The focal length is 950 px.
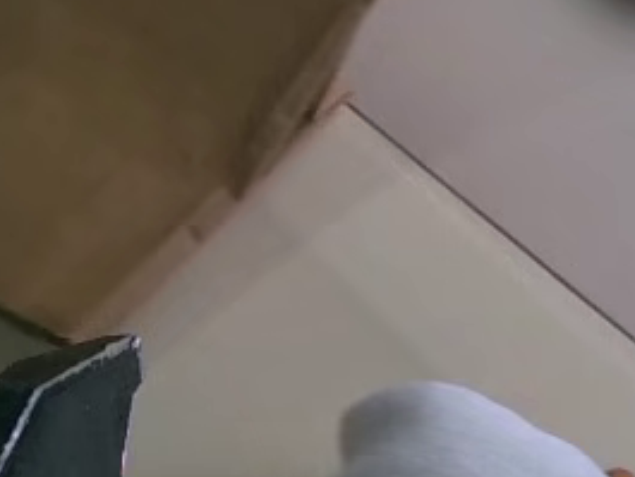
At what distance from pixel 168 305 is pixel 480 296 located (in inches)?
3.46

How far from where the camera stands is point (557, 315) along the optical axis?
27.0 cm

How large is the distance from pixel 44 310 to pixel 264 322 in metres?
0.06

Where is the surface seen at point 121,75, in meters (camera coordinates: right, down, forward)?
(-0.055, -0.046, 0.275)

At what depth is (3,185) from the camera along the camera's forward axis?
256mm

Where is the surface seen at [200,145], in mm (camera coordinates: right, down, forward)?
(-32, -25, 264)

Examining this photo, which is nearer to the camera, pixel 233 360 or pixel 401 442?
pixel 401 442

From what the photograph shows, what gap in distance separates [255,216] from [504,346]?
0.269 feet

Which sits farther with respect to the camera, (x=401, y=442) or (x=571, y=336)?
(x=571, y=336)

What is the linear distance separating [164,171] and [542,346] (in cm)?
11.4

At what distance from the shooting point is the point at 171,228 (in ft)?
0.81

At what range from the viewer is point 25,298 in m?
0.24

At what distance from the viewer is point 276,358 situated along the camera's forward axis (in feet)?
0.81

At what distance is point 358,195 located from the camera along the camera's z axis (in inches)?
11.63

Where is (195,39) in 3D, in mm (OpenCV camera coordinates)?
(-35, -57, 276)

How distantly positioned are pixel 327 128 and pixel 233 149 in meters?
0.06

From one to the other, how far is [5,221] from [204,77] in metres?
0.07

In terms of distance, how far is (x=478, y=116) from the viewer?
0.33 m

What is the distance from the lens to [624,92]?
0.36 m

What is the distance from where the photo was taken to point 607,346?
10.36 inches
